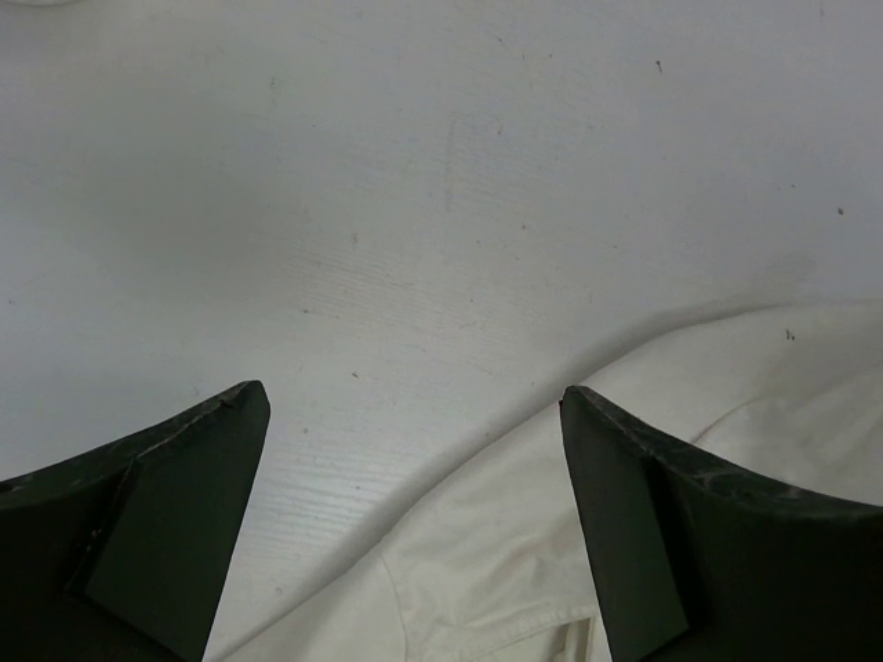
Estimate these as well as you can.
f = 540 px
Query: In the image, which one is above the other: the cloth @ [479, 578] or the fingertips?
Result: The fingertips
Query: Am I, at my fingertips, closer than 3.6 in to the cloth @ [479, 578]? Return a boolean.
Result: False
